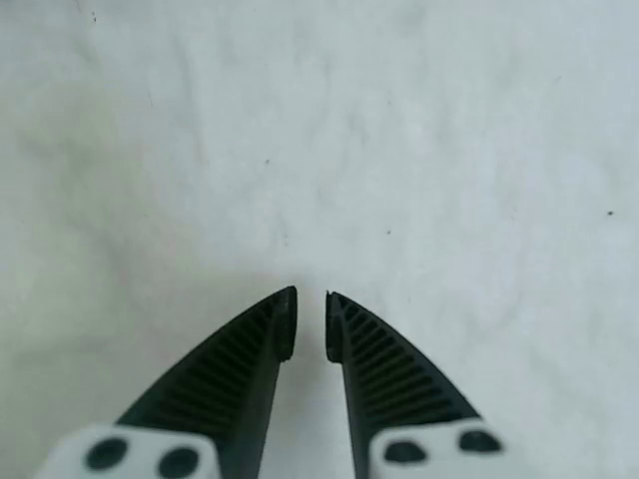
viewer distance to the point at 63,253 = 16.7 centimeters
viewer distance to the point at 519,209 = 18.7 centimeters
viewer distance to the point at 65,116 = 17.1 centimeters
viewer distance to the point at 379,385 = 9.6 centimeters
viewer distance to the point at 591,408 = 18.3 centimeters
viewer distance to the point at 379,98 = 17.9 centimeters
